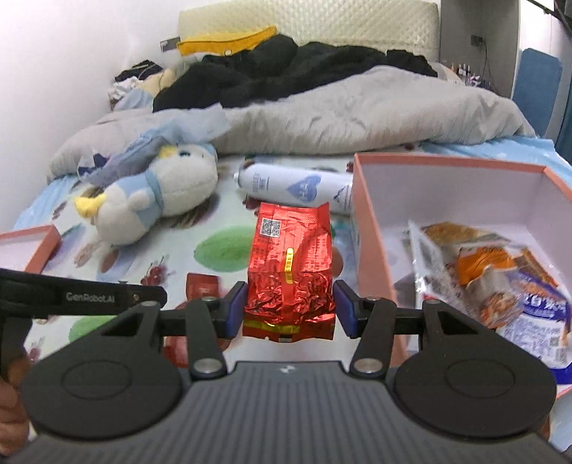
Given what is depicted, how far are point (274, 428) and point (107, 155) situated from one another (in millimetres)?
706

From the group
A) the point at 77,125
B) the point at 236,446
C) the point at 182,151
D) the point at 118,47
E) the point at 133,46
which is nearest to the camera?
the point at 236,446

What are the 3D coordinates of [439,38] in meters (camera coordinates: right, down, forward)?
(1.089, -1.360, 1.344)

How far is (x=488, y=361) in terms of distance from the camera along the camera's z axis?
0.048 metres

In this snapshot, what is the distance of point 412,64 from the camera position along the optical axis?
1072 mm

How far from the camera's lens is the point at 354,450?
0.111 feet

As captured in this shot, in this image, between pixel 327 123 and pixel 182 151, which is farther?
pixel 327 123

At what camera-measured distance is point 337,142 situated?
521 millimetres

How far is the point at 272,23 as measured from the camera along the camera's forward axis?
54.88 inches

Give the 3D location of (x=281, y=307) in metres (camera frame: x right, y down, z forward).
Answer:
(-0.003, 0.039, 0.137)

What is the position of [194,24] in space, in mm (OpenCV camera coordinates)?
(-636, -1416, 1401)

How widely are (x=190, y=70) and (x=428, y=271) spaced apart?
0.773 meters

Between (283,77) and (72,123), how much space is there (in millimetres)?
1306

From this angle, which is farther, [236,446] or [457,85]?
[457,85]

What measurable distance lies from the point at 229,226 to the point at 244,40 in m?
1.535

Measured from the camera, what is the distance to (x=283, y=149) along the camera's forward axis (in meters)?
0.548

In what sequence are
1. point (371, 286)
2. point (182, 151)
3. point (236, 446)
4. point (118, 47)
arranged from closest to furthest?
point (236, 446), point (371, 286), point (182, 151), point (118, 47)

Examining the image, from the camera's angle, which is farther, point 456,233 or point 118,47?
point 118,47

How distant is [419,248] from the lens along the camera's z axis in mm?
220

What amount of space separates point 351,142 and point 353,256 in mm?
275

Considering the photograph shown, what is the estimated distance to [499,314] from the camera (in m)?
0.171

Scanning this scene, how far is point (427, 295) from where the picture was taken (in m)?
0.186

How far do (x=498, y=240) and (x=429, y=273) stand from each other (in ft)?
0.384
